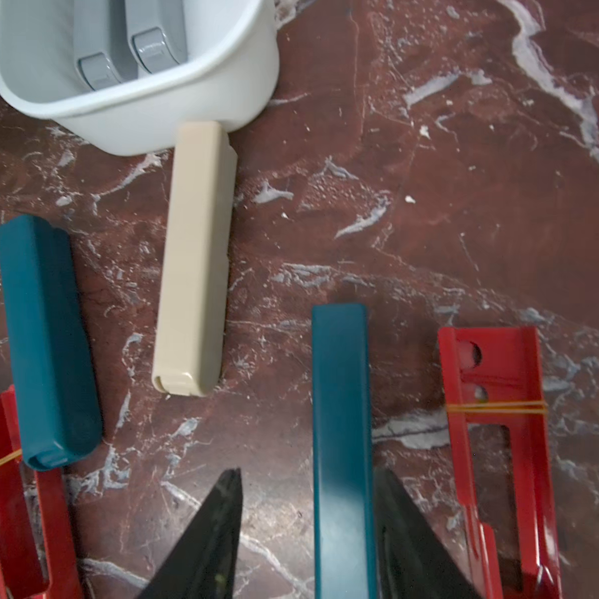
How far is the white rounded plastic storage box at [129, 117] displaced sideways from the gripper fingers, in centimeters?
left by 10.0
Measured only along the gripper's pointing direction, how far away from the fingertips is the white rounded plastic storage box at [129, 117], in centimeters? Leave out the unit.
14.4
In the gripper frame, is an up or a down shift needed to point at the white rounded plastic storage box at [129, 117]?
up
